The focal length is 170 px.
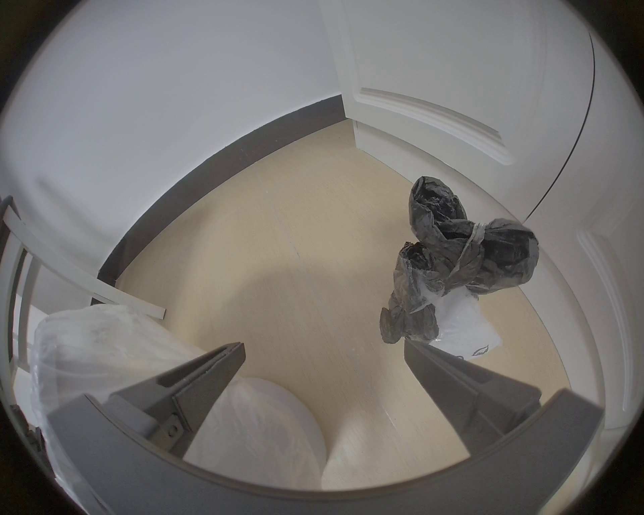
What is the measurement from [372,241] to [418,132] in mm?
184

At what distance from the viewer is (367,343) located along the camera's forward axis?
7.94 inches

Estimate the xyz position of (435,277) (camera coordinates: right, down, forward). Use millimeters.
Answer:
(81, 14, 109)

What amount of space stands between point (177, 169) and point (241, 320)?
501 millimetres

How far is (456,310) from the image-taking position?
124 mm

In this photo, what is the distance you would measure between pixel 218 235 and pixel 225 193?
175 mm

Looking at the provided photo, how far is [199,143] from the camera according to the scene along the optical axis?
38.0cm

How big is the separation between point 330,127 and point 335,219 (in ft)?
1.406

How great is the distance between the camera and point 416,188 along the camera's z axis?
0.319ft

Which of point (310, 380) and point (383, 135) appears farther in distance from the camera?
point (383, 135)

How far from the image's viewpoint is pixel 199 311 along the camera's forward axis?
11.23 inches

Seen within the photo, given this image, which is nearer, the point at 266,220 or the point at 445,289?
the point at 445,289

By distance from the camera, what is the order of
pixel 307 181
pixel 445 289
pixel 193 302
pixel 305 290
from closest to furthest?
pixel 445 289, pixel 305 290, pixel 193 302, pixel 307 181

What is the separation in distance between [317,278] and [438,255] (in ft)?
0.609

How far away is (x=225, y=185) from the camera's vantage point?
490 mm

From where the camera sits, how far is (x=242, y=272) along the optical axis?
30.2 centimetres

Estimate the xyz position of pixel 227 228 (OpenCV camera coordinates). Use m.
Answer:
(-0.221, -0.068, 0.376)

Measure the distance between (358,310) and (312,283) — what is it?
0.079 metres

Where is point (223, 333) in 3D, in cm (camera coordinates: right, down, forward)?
(-16.5, 12.7, 25.3)

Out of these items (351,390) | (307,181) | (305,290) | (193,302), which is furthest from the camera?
(307,181)

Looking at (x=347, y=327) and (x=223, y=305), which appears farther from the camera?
(x=223, y=305)

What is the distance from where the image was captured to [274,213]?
35.5cm

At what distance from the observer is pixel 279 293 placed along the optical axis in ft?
0.871
